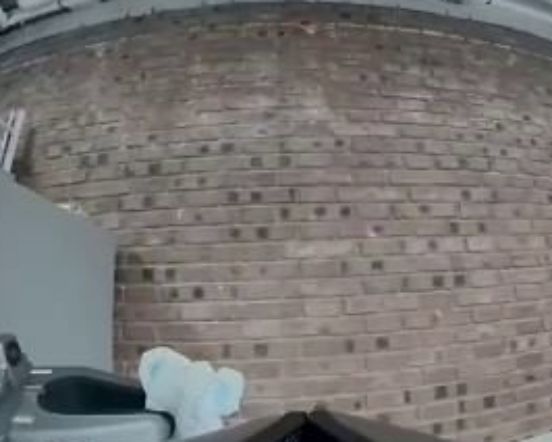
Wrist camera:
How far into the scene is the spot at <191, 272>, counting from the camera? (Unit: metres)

0.926

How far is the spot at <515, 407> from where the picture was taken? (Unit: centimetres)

73.5

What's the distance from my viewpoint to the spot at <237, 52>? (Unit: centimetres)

115.9

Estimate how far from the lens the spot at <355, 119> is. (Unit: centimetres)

104.8

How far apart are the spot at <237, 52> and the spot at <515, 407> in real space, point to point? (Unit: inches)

63.5

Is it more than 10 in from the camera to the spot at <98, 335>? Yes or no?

Yes

